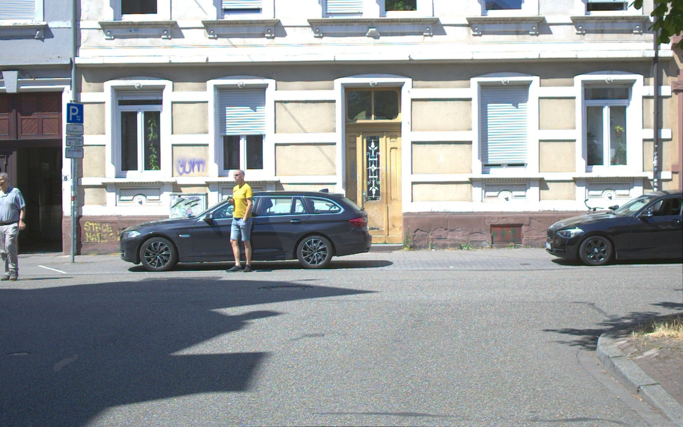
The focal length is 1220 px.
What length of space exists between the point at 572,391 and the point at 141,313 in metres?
7.22

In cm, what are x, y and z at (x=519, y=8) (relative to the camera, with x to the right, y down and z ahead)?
(481, -532, 3261)

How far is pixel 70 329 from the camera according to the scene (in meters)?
13.5

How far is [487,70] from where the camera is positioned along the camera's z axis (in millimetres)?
27722

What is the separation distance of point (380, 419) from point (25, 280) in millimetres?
13893

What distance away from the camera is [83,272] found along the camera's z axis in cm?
2338

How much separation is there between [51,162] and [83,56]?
25.7 feet

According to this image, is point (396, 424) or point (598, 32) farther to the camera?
point (598, 32)

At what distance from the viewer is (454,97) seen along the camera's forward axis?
27703 millimetres

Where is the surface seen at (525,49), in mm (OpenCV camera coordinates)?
(4234, -3583, 27637)

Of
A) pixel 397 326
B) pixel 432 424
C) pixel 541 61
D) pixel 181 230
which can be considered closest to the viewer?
pixel 432 424

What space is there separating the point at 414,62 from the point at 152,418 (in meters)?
20.2

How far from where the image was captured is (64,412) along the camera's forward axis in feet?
27.6

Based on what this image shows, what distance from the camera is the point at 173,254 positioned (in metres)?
23.1

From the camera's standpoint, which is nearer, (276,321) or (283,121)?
(276,321)

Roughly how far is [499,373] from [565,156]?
18335 millimetres

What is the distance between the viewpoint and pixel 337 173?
91.3 feet

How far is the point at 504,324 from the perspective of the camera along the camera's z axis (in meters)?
13.4

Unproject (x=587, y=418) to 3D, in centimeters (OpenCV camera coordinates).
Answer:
(165, 138, 809)

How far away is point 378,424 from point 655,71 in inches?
839

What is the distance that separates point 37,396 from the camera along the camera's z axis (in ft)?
30.3

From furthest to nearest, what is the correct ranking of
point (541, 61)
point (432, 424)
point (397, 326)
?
point (541, 61)
point (397, 326)
point (432, 424)

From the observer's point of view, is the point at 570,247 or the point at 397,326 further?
the point at 570,247
